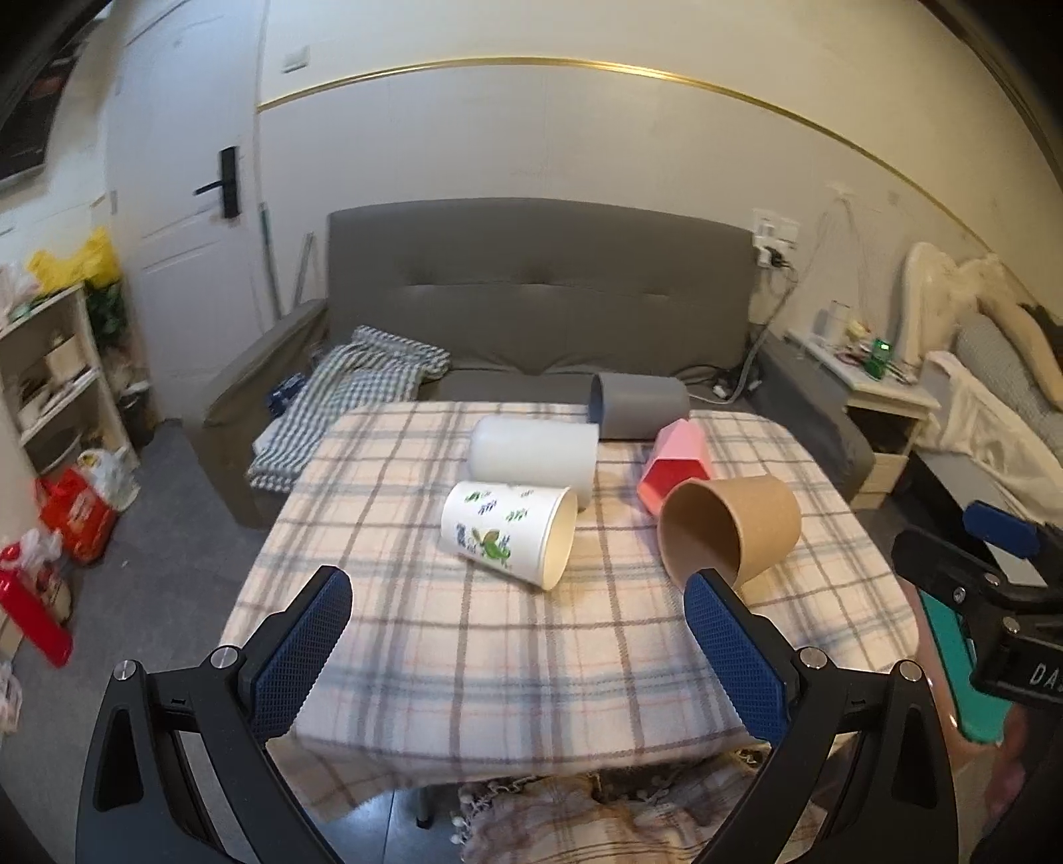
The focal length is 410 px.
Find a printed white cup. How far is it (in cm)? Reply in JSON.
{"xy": [518, 532], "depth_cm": 25.0}
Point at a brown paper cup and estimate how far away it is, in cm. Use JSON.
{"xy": [739, 526], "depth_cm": 21.9}
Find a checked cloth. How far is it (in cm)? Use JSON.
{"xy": [456, 673], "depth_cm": 22.1}
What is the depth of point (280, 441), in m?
0.702
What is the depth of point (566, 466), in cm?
30.8
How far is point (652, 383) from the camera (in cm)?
40.9
